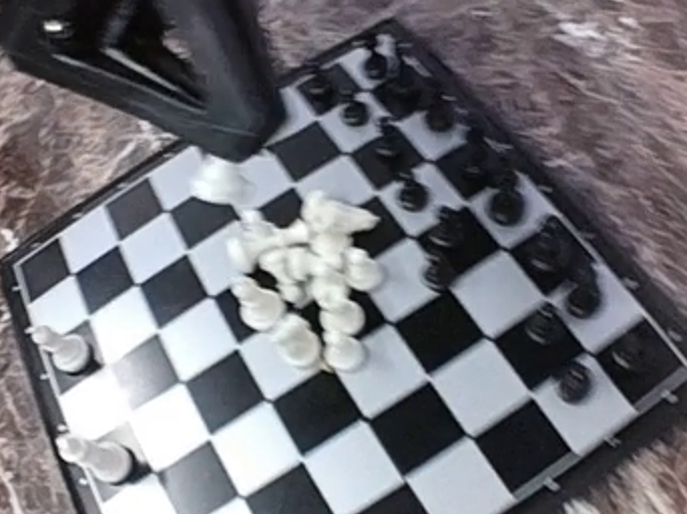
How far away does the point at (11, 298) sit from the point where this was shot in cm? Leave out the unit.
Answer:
36.4
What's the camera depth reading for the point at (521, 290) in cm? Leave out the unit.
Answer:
30.2
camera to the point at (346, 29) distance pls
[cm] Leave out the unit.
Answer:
42.9
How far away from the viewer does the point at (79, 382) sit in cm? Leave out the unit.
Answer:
32.7
